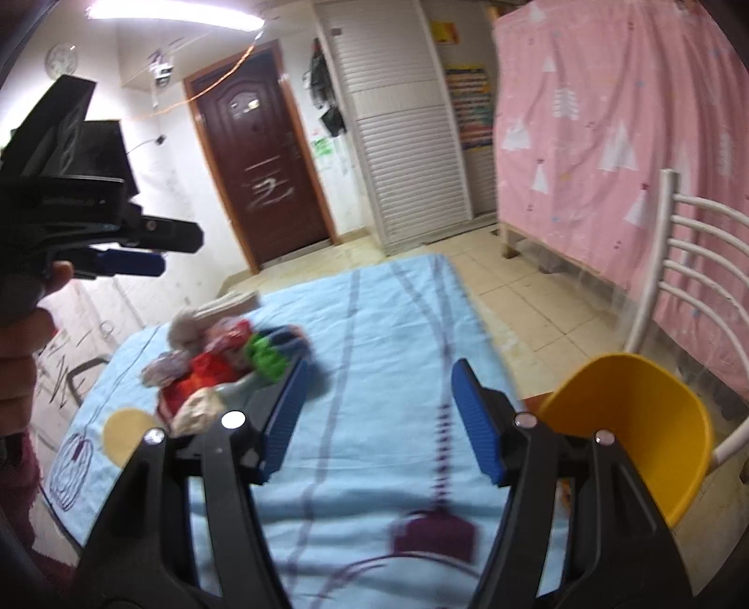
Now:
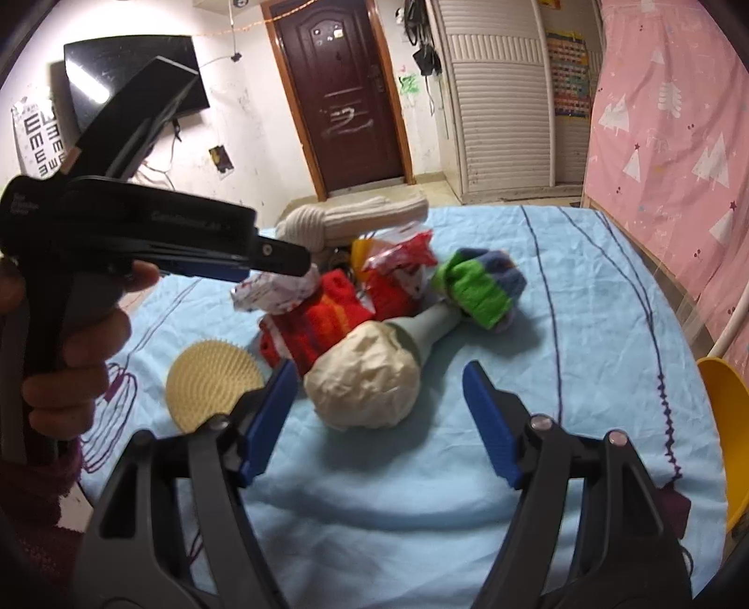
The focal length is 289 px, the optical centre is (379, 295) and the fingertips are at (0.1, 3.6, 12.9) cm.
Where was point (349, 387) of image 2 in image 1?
[185, 427]
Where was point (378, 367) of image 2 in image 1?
[199, 415]
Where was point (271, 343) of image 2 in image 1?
[160, 406]
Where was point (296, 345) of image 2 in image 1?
[172, 407]
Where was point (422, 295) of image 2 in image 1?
[247, 365]
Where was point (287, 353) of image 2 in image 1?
[167, 412]
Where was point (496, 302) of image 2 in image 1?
[279, 366]
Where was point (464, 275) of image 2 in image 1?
[258, 350]
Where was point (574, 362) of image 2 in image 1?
[350, 403]
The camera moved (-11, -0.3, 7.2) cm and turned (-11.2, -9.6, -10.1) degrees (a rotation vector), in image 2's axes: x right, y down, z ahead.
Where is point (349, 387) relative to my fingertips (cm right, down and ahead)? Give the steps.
In image 1: (185, 427)
Lens distortion: too large to triangulate
Depth by eye: about 12.4 cm
Right of the camera: about -1.3 cm
Down from the camera: about 4.1 cm
Offset = (right, down, depth) - fingertips = (-1.3, 4.1, 12.4) - (0.1, 3.6, 12.9) = (-1.4, 0.5, -0.5) cm
Between the fingers? yes
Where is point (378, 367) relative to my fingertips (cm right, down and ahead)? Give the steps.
In image 1: (199, 415)
Lens distortion: too large to triangulate
Depth by eye: about 12.8 cm
Right of the camera = (x - centre x) * depth / focal length = (378 - 379) * 12.8 / 289 = 0.0 cm
Down from the camera = (y - centre y) * depth / focal length = (367 - 295) * 12.8 / 289 = 3.2 cm
Offset = (right, down, depth) - fingertips = (0.0, 3.2, 12.8) - (0.1, 3.6, 12.9) = (-0.1, -0.4, -0.1) cm
Between the fingers? yes
